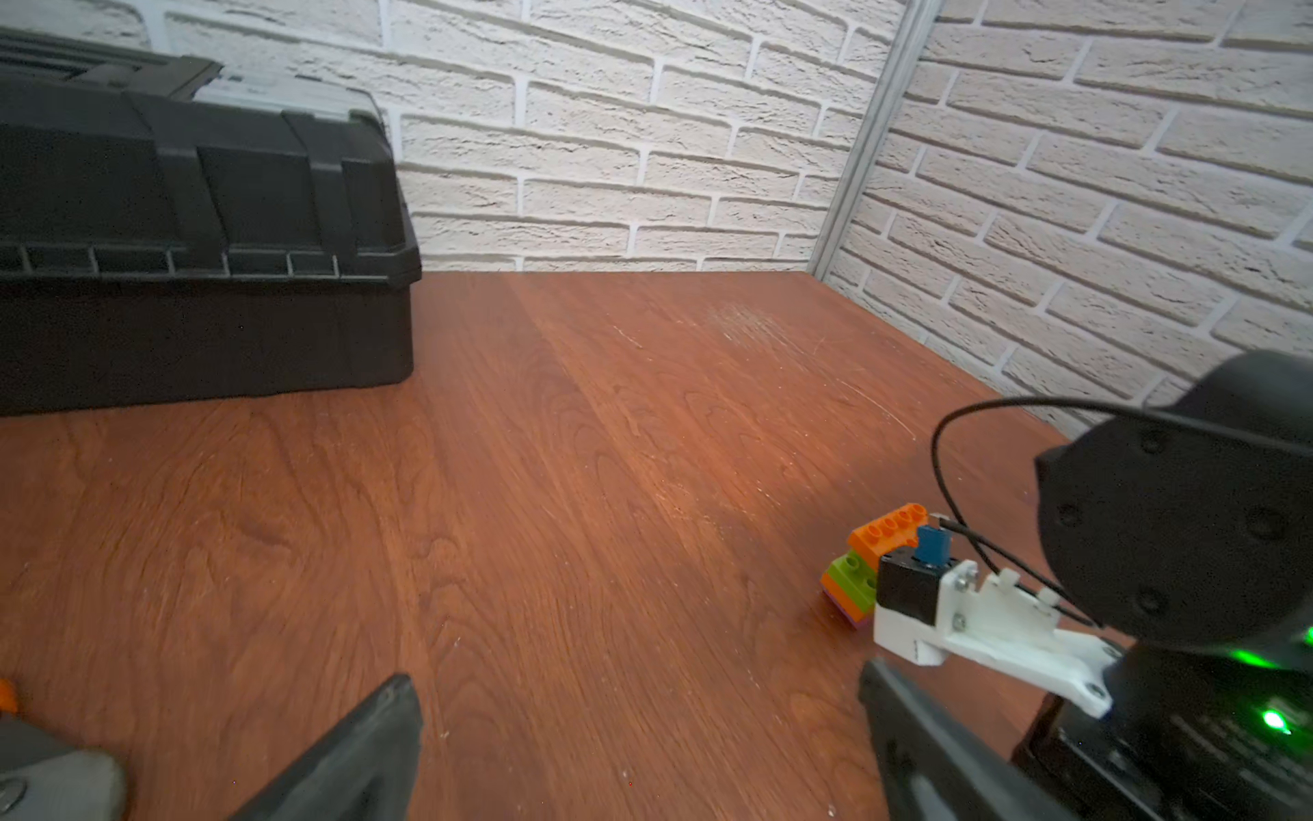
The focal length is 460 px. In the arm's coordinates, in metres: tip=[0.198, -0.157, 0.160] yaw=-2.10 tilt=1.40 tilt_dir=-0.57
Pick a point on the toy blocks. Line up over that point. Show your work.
Toy blocks: at (863, 568)
Going straight down, the gripper lands: below the image
Error right in the image ≈ 0.164 m
Error up in the image ≈ 0.133 m
Image right, in the arm's axes = (cos(yaw), sin(yaw)) = (cos(-2.10), sin(-2.10)) = (-0.505, -0.863)
Image up, in the arm's axes = (-sin(yaw), cos(yaw)) = (0.863, -0.505)
Move = error right × image right + error up × image up = 0.164 × (-0.505, -0.863) + 0.133 × (0.863, -0.505) = (0.032, -0.209) m
Goal = tip + move = (0.198, -0.157) + (0.032, -0.209) = (0.230, -0.366) m
Length of the move = √(0.032² + (-0.209)²) = 0.211 m
Lined up to begin with (within 0.02 m)? 0.211 ≥ 0.02, so no
